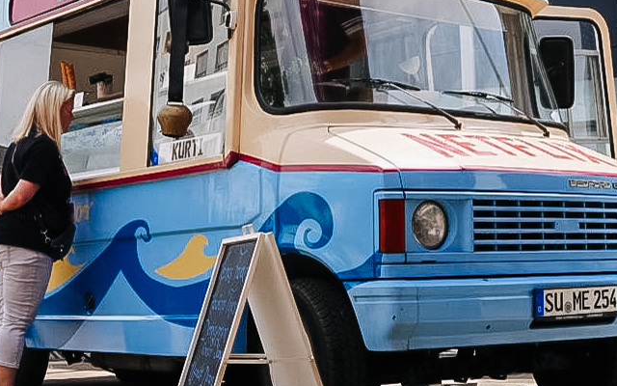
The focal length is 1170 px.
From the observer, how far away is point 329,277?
18.8 feet

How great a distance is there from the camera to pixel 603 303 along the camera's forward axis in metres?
5.88

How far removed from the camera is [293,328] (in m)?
4.82

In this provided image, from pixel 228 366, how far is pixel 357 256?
81.5 inches

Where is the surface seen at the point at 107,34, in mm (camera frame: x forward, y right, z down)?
(7401, -1274, -1005)

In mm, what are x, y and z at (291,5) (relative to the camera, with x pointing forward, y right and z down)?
(6160, -89, -988)

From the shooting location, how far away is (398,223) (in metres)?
5.32

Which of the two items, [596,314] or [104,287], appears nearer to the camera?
[596,314]

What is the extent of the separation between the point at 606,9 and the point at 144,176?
9955mm

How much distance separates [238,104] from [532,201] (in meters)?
1.59

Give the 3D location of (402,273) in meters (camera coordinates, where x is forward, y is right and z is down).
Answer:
(5.33, 0.43, 0.36)

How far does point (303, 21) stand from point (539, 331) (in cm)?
198

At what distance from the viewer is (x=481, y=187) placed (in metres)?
5.48

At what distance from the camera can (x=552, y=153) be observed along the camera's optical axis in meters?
6.15

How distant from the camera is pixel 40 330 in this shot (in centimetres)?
765

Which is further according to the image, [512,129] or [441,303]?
[512,129]

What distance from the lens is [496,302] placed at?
5.46 meters

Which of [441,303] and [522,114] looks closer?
[441,303]

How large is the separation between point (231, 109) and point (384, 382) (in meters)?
1.60

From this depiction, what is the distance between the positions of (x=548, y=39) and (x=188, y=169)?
2.69 metres

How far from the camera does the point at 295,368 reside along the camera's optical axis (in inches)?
193
